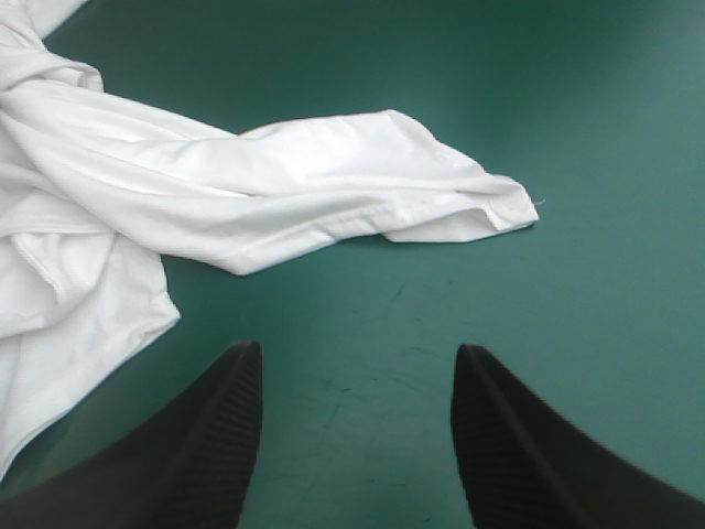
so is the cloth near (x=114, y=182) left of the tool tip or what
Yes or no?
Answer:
Yes
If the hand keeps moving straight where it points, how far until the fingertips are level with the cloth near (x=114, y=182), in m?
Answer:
Approx. 0.338 meters
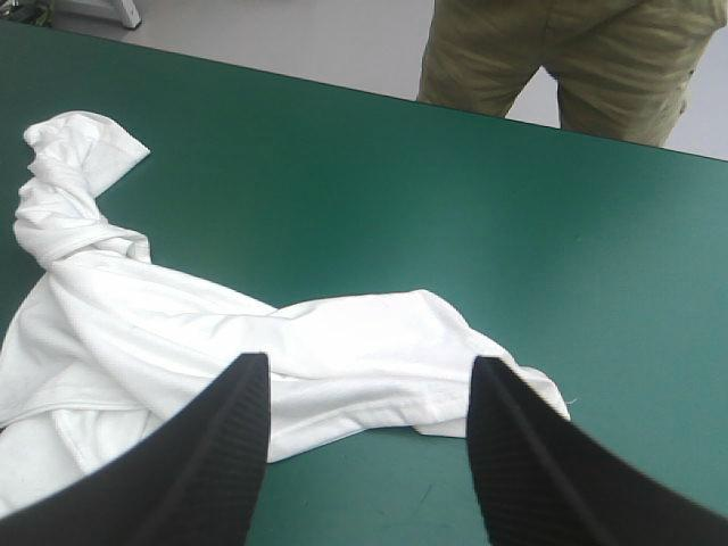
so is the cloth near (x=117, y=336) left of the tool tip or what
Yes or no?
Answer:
Yes
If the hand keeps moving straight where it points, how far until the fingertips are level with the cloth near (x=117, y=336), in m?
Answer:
Approx. 0.312 meters
